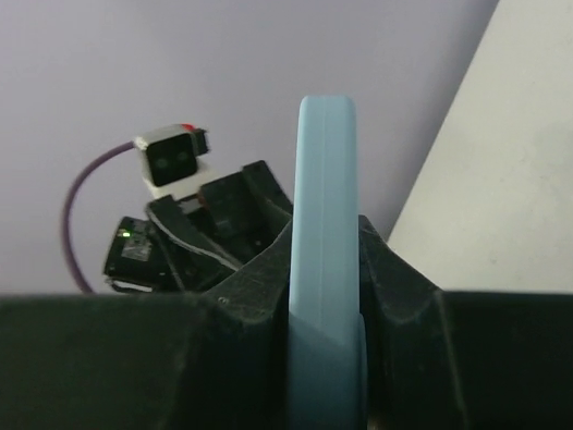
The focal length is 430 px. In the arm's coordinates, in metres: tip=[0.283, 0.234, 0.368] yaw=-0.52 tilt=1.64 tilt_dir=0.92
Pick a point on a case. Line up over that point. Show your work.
Case: at (325, 158)
Spot straight below the gripper: right of the image
Gap right in the image ≈ 0.046 m (measured parallel to the ground, though from here the point appears left of the landing spot)
Gap up in the image ≈ -0.028 m
Image right, in the arm's axes = (cos(yaw), sin(yaw)) = (cos(-0.52), sin(-0.52)) = (0.868, -0.497)
Image up, in the arm's axes = (-sin(yaw), cos(yaw)) = (0.497, 0.868)
Move = gap right · image right + gap up · image up = 0.046 · (0.868, -0.497) + (-0.028) · (0.497, 0.868) = (0.026, -0.047) m
New position = tip + move = (0.283, 0.234) + (0.026, -0.047) = (0.309, 0.187) m
Distance to move = √(0.026² + (-0.047)²) = 0.054 m
Lined up already (within 0.02 m)? 0.054 ≥ 0.02, so no
